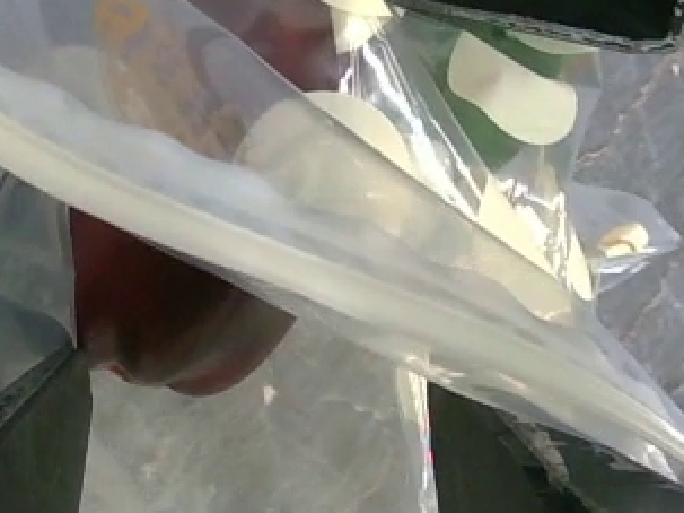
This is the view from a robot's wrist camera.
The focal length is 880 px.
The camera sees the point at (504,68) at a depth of 0.180 m.
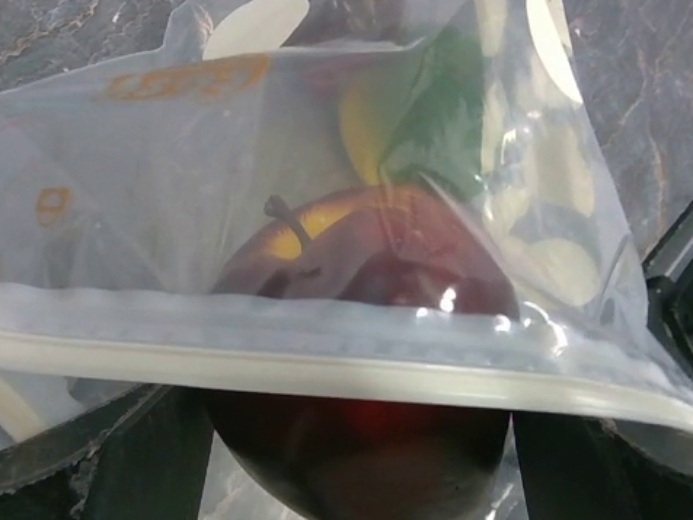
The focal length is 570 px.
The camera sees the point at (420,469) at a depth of 0.102 m.
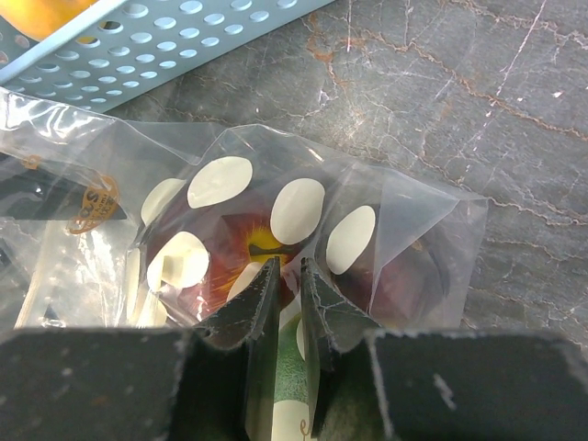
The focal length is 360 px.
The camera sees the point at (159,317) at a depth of 0.135 m.
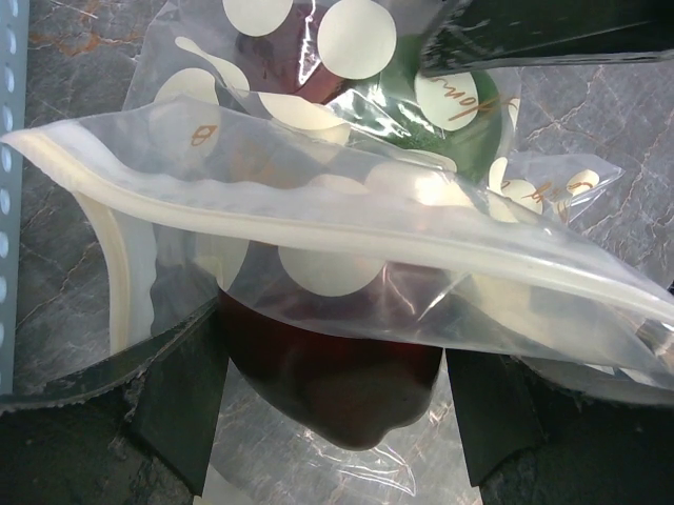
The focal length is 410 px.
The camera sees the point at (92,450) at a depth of 0.063 m.
